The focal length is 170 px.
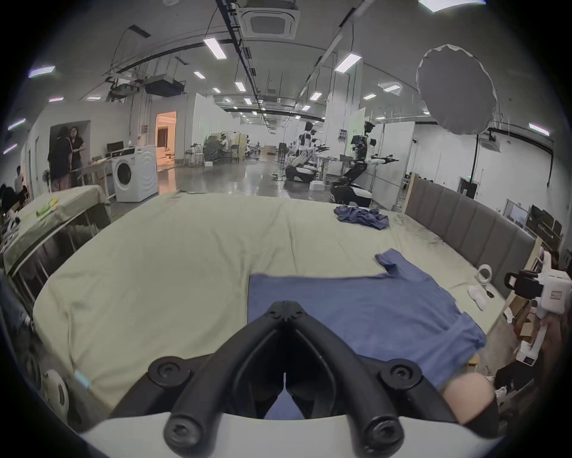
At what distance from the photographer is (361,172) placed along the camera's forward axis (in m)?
2.617

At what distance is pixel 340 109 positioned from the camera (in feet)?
16.474

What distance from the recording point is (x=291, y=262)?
0.506m

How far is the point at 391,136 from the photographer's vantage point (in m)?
2.637

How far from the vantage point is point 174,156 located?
5.806 m

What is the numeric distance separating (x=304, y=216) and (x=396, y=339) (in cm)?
69.3

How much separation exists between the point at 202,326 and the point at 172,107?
27.450ft

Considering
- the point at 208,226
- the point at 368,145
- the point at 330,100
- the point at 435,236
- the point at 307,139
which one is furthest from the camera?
the point at 330,100

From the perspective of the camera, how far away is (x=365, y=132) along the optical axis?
2.384 metres

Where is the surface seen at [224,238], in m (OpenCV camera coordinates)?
(-0.219, 0.031, 0.580)

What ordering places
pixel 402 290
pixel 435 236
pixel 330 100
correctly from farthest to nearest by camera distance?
pixel 330 100
pixel 435 236
pixel 402 290

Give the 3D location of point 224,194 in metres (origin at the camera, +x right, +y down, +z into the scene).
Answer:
(-0.407, -0.229, 1.053)

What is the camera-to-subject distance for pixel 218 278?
1.316 ft

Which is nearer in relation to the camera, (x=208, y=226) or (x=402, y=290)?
(x=402, y=290)

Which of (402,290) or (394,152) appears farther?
(394,152)

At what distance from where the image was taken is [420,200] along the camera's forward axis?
42.54 inches

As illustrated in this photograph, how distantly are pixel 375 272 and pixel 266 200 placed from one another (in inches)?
29.79

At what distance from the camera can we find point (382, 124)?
2888 mm

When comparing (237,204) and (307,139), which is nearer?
(237,204)

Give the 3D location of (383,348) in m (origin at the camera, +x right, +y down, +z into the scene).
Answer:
(0.202, 0.246, 0.257)

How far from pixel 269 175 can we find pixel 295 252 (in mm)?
4395

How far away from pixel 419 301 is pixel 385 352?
0.248 meters

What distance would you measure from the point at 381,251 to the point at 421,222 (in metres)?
0.817
